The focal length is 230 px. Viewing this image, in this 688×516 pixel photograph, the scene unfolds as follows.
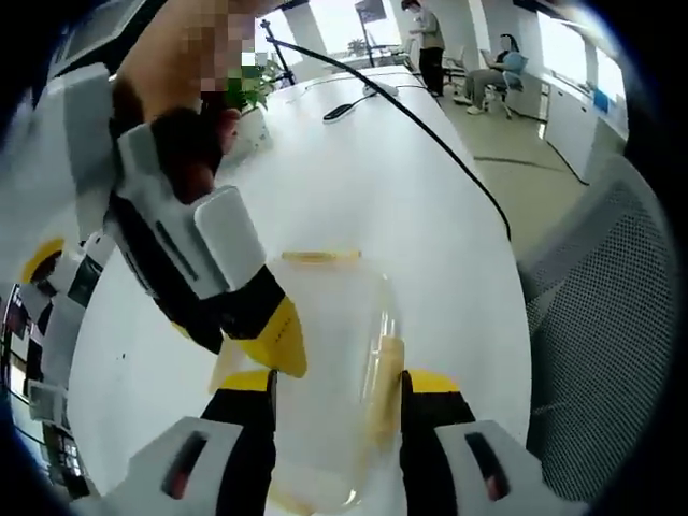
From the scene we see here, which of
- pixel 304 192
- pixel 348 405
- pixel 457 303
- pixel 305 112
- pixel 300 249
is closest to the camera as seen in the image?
pixel 348 405

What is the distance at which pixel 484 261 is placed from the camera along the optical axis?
0.673 feet

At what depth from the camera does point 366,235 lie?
0.262m

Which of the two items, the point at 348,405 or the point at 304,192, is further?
the point at 304,192

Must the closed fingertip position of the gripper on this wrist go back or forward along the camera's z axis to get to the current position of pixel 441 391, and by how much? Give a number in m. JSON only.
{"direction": "back", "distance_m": 0.047}

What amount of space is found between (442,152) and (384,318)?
0.307 meters

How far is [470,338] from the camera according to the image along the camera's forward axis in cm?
17.0

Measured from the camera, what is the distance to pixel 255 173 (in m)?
0.443

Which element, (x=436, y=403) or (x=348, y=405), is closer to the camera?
(x=436, y=403)

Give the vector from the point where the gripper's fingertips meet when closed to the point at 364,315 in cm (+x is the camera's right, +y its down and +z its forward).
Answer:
(2.5, -0.5, 8.4)

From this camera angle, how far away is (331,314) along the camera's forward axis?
218 millimetres

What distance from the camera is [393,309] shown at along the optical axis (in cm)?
20.5

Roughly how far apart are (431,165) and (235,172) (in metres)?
0.442

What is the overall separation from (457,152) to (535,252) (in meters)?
0.237

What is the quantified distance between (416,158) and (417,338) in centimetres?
28.7

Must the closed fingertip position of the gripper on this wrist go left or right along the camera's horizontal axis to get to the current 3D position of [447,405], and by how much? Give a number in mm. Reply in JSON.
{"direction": "right", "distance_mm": 42}

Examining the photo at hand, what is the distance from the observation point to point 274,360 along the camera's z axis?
0.298ft

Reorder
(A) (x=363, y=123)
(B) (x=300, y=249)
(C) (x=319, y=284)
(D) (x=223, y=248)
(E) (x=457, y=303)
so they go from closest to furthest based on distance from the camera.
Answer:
1. (D) (x=223, y=248)
2. (E) (x=457, y=303)
3. (C) (x=319, y=284)
4. (B) (x=300, y=249)
5. (A) (x=363, y=123)

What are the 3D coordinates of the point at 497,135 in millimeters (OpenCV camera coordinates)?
(1615, -1342, 1640)

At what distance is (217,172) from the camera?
53.5 centimetres

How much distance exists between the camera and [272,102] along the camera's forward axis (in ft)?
3.256

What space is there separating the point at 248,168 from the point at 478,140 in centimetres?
216.5

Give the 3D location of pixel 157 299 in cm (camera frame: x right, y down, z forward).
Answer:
(-11.3, 2.0, 10.6)

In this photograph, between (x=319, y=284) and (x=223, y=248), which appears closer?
(x=223, y=248)

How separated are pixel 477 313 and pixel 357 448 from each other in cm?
15.9

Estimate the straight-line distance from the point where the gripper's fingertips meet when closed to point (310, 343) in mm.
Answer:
88

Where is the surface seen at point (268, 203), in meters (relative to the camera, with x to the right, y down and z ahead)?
(-0.120, -0.104, 0.356)
